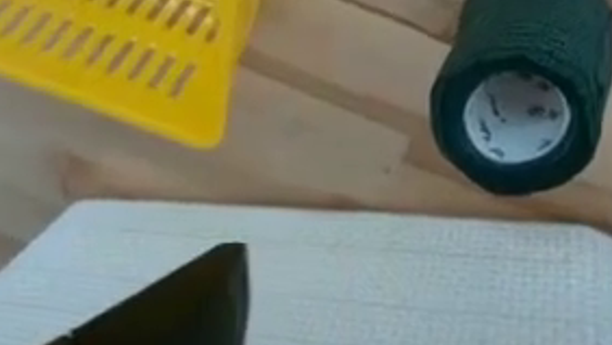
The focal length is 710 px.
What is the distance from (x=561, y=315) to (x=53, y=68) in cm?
17.7

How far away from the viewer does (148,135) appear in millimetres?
316

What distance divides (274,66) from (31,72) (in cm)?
8.1

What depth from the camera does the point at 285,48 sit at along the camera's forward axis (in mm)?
254

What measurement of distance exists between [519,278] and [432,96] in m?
0.090

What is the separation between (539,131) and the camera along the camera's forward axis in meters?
0.182

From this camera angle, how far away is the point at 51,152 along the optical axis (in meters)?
0.349

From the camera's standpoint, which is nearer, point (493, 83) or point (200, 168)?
point (493, 83)

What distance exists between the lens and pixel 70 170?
0.354m

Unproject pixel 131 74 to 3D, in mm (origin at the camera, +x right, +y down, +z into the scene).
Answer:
(-53, -30, 227)

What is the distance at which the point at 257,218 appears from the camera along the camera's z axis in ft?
0.989

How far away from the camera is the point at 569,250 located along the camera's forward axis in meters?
0.244

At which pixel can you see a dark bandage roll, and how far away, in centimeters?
(521, 100), 18.4 centimeters

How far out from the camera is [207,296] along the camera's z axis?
0.086 m

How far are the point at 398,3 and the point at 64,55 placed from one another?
106mm

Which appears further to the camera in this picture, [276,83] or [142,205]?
[142,205]

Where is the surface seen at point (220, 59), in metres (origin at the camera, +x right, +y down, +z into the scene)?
(-0.024, -0.033, 0.210)

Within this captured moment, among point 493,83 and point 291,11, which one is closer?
point 493,83
